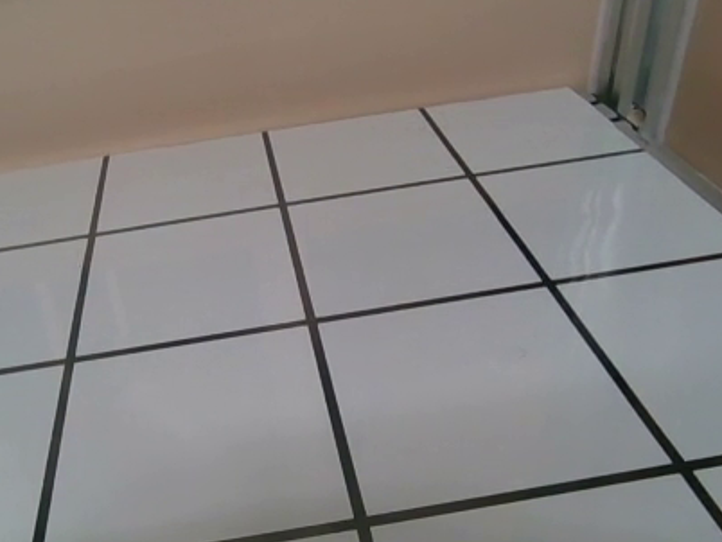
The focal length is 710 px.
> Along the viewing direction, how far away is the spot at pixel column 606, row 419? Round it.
That's 10 in.
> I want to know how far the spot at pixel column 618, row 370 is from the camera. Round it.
I'd estimate 10 in.
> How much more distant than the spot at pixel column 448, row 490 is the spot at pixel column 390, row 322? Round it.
By about 3 in.
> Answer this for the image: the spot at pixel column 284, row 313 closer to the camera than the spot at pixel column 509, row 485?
No.
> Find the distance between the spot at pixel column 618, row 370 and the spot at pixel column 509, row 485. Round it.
About 3 in.
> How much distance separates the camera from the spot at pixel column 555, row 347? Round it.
About 11 in.
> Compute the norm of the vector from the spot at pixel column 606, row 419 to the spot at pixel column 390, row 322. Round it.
Somewhere around 3 in.
